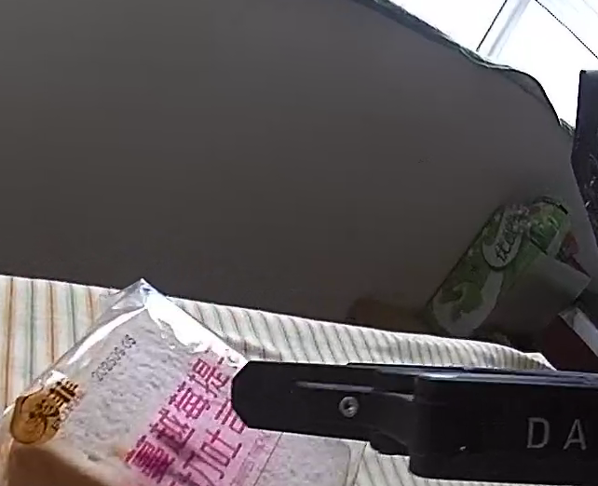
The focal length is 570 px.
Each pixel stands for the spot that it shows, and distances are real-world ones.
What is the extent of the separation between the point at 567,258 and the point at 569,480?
0.924m

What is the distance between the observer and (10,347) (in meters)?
0.208

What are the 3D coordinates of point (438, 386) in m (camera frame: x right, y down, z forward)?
(0.027, 0.026, 0.106)

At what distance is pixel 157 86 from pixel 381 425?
550 mm

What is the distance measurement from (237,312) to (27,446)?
16.5 centimetres

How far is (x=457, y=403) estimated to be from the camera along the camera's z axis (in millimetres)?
105

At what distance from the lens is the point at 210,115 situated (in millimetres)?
649

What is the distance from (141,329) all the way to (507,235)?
805 millimetres

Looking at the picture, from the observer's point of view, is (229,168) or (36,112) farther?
(229,168)

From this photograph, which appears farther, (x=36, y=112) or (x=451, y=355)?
(x=36, y=112)

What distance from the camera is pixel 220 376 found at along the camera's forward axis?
0.630ft

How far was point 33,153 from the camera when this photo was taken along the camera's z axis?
1.920 feet

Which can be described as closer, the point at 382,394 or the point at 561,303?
the point at 382,394

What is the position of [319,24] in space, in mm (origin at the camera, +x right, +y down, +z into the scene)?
(31, -254, 632)

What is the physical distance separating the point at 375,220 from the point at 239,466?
2.252ft

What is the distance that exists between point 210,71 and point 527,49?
1435 mm

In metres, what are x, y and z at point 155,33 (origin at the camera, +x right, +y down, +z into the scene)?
(-0.139, -0.228, 0.568)

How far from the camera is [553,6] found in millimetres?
1597

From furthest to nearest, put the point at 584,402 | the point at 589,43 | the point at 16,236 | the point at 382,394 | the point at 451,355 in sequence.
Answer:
the point at 589,43 > the point at 16,236 > the point at 451,355 > the point at 382,394 > the point at 584,402

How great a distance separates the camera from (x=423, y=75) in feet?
2.358

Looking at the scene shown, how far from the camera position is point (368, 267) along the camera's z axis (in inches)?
34.93

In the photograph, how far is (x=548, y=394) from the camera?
10.2 cm

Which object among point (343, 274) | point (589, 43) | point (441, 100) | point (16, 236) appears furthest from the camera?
point (589, 43)
